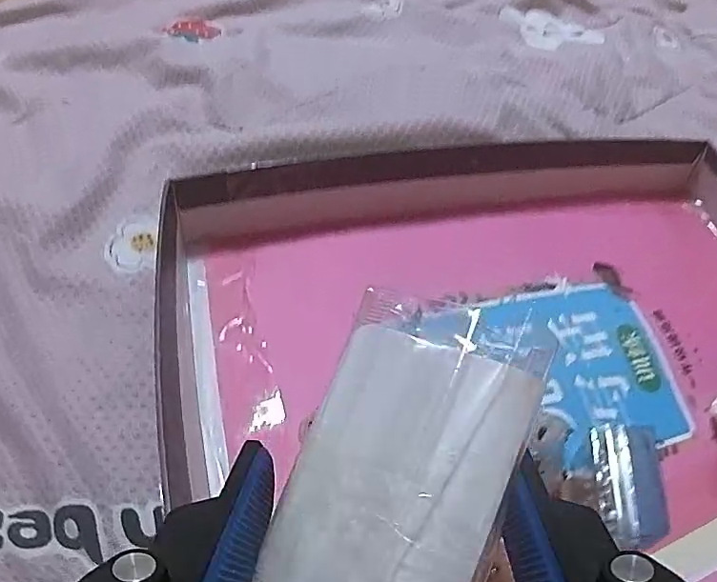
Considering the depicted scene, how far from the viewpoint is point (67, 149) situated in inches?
11.62

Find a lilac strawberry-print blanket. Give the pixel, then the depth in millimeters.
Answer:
(0, 110), 327 millimeters

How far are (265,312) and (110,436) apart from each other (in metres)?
0.083

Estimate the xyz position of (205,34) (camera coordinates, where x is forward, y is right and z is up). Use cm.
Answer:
(38.5, -11.1, 18.5)

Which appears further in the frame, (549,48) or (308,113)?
(549,48)

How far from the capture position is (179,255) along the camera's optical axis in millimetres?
244

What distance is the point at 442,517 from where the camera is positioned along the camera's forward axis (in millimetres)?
95

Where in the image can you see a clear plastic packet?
[400,548]

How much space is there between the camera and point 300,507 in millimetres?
101

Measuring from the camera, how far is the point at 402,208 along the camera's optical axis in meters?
0.281

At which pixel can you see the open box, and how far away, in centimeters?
(439, 164), 27.2 centimeters

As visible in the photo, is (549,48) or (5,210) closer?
(5,210)

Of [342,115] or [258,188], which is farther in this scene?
[342,115]

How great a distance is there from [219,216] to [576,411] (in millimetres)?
174

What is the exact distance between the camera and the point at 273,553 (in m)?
0.098

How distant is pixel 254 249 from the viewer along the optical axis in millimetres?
266

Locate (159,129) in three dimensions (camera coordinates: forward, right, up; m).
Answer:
(0.309, -0.112, 0.091)

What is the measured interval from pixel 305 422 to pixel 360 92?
21.0 centimetres

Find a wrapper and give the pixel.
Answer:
(620, 476)

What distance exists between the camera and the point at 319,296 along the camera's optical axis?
251 millimetres

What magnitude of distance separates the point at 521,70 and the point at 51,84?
0.322 metres
